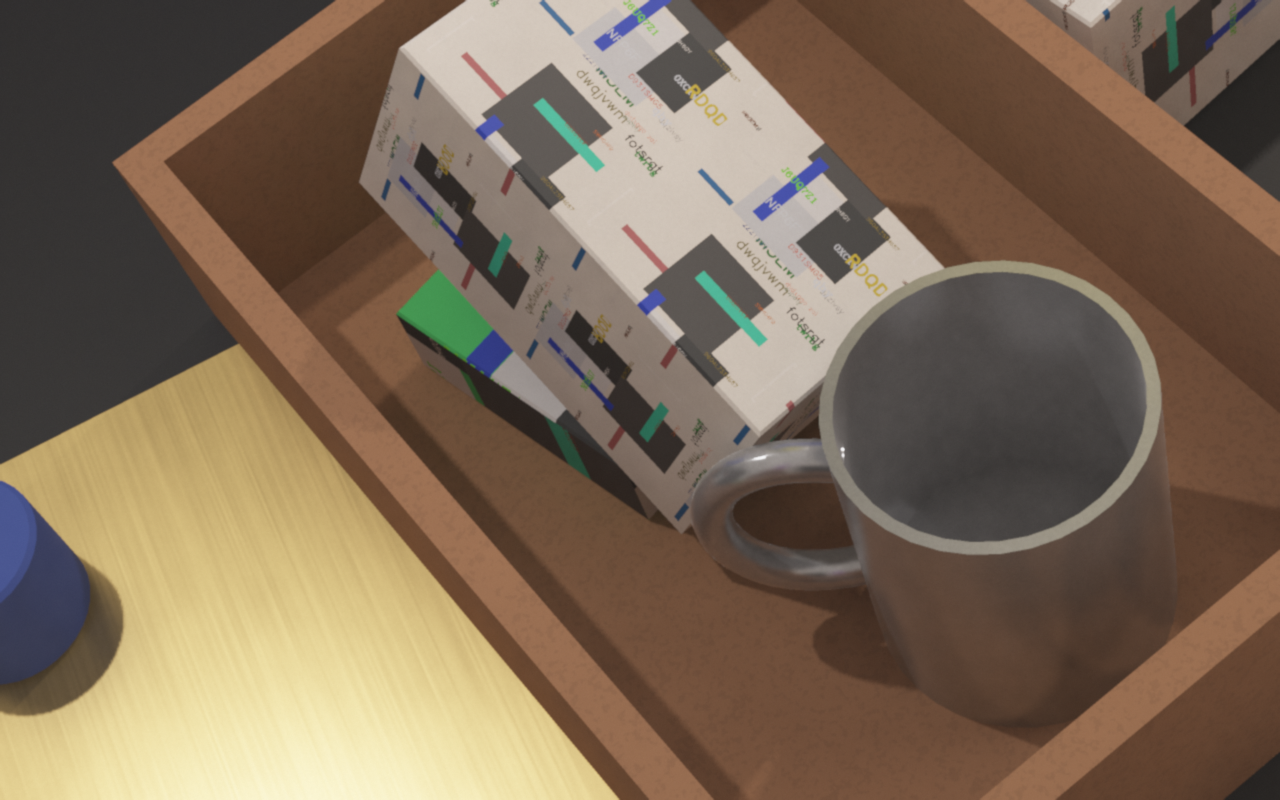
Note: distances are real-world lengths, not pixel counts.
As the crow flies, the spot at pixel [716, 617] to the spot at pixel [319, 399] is 0.12 meters.
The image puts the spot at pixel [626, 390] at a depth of 0.60 meters.
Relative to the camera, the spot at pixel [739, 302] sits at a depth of 0.57 meters.
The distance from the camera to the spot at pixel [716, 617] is 0.64 meters.
